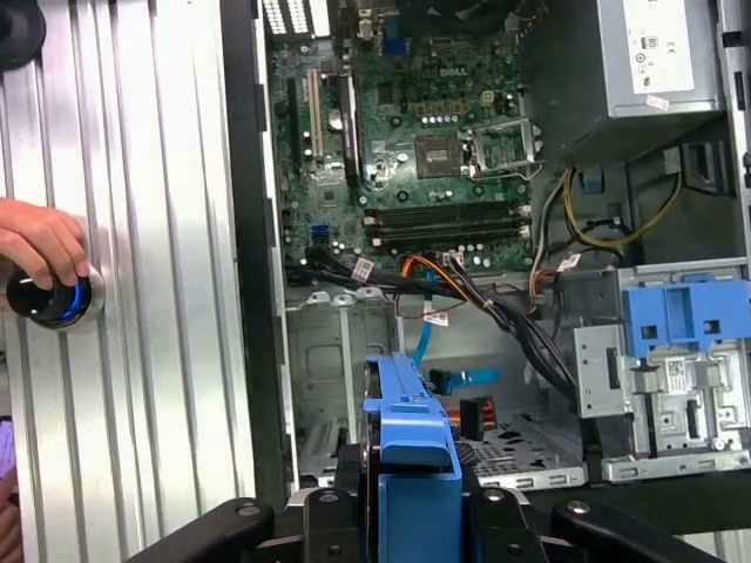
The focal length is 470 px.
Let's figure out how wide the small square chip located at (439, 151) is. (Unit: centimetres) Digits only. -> 4.2
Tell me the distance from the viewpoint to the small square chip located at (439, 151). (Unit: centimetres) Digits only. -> 45.6
